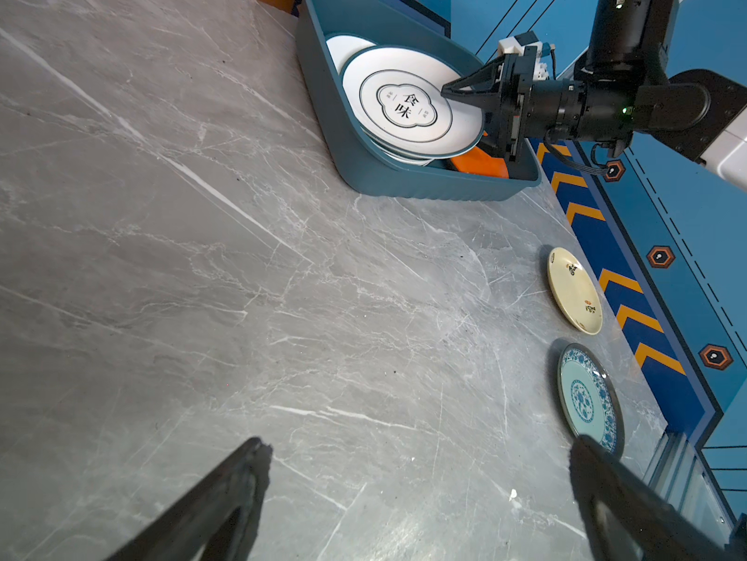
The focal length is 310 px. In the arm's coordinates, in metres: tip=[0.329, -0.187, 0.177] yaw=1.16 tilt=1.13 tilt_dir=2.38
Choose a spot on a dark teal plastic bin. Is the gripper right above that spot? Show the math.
Dark teal plastic bin: pixel (370, 172)
Going straight down, the gripper lands at: (271, 471)
Error right in the image: about 0.025 m
Error up in the image: about 0.236 m
Image right, in the arm's axes = (cos(yaw), sin(yaw)) = (cos(1.16), sin(1.16)) = (0.399, 0.917)
Image up, in the arm's axes = (-sin(yaw), cos(yaw)) = (-0.917, 0.399)
Move = error right * image right + error up * image up = 0.025 * (0.399, 0.917) + 0.236 * (-0.917, 0.399) = (-0.206, 0.117) m
Target = tip + move = (0.329, -0.187) + (-0.206, 0.117) = (0.123, -0.070) m
Length of the move = sqrt((-0.206)^2 + 0.117^2) = 0.237 m
Lined up (within 0.02 m)? 0.237 >= 0.02, so no
